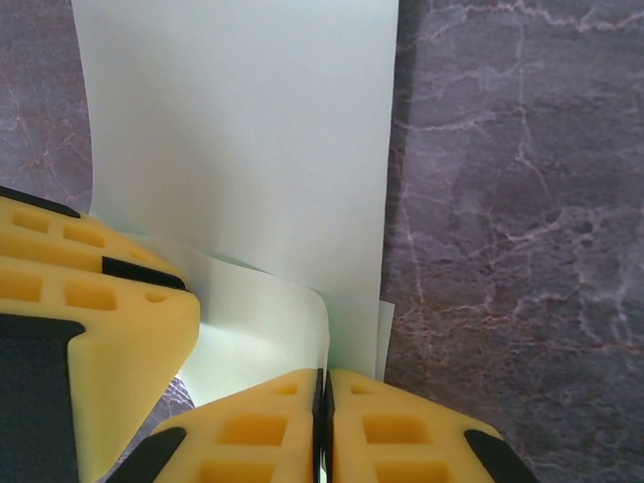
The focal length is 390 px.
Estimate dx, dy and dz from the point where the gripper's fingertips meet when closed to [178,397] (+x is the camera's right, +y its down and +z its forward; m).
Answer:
(-0.045, 0.013, 0.026)

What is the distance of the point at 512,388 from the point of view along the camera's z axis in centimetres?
7.5

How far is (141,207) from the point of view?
0.367 ft

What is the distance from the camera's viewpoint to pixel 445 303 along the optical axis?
7.8 cm

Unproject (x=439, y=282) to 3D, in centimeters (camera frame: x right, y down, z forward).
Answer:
(2.2, 0.9, 7.8)

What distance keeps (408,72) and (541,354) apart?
0.190 ft

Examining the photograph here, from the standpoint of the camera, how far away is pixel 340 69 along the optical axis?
79 millimetres

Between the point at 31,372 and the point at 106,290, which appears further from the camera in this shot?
the point at 106,290

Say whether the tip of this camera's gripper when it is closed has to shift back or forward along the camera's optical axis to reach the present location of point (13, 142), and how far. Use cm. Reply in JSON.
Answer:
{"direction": "forward", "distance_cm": 4.2}

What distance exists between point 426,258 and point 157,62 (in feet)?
0.27

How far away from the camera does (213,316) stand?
0.344 feet

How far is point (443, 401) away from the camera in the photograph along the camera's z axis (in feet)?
0.27

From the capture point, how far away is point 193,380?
11.2 cm

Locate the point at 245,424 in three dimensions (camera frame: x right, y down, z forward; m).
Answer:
(-0.015, 0.034, 0.071)

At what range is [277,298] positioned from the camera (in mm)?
95

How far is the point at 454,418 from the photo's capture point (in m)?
0.07

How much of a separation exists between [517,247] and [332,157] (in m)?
0.04

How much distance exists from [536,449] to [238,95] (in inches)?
3.81

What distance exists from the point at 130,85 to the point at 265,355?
81mm

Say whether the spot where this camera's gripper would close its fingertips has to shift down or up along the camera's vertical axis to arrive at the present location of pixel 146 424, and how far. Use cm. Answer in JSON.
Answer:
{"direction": "down", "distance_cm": 2.6}

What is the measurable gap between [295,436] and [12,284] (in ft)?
0.19

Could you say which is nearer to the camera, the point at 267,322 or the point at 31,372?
the point at 31,372

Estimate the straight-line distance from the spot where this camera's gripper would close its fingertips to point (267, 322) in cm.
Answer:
2.1

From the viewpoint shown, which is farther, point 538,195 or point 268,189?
point 268,189

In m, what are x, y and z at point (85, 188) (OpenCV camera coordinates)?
(-0.075, -0.016, 0.122)
